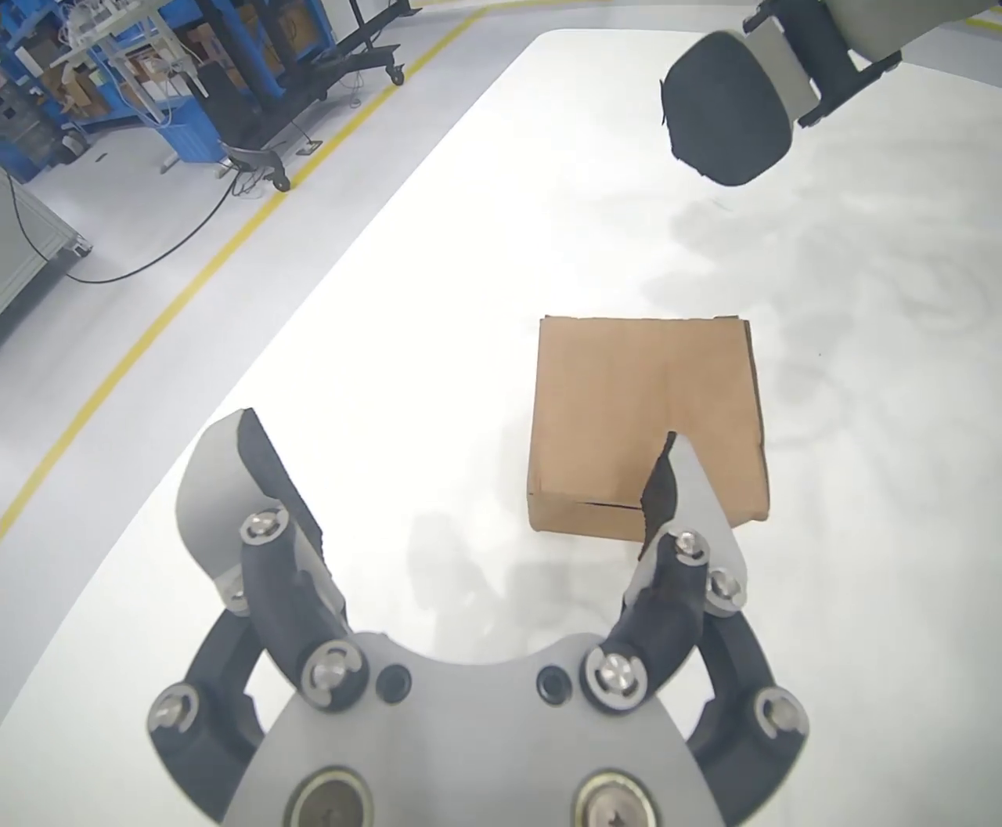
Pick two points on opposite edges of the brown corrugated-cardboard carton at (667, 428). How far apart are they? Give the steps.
True size: about 7.8 cm
Opposite edges: (532, 428), (762, 429)
Size in the image = sqrt((762 - 532)^2 + (429 - 428)^2) = 230 px
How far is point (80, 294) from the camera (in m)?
1.793
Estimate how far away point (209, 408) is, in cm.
117.3
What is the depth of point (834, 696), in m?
0.147
